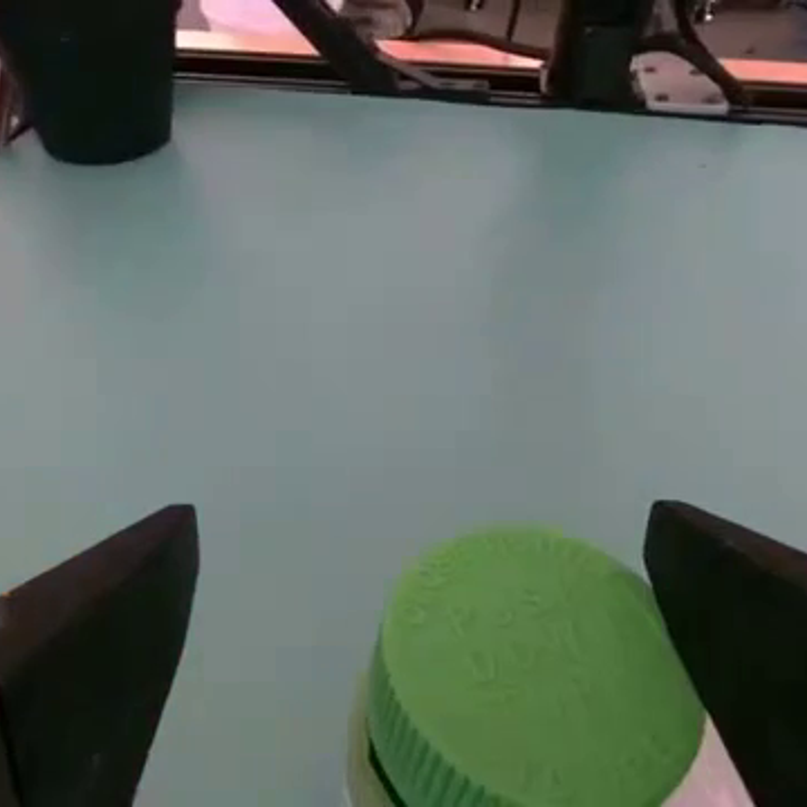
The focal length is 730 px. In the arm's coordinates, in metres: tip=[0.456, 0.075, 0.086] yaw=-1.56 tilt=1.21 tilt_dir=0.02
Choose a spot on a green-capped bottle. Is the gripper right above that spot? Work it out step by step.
Green-capped bottle: at (532, 669)
Going straight down, the gripper lands at: (402, 793)
Gap right in the picture ≈ 0.013 m
Gap up in the picture ≈ -0.021 m (measured in the arm's xy plane; from this camera angle, the point appears above the landing spot)
Picture right, in the arm's axes = (cos(yaw), sin(yaw)) = (cos(-1.56), sin(-1.56)) = (0.011, -1.000)
Picture up, in the arm's axes = (-sin(yaw), cos(yaw)) = (1.000, 0.011)
Move = gap right · picture right + gap up · picture up = 0.013 · (0.011, -1.000) + (-0.021) · (1.000, 0.011) = (-0.021, -0.013) m
Goal = tip + move = (0.456, 0.075) + (-0.021, -0.013) = (0.435, 0.062) m
Length of the move = √((-0.021)² + (-0.013)²) = 0.025 m
Lined up (within 0.02 m)? 0.025 ≥ 0.02, so no
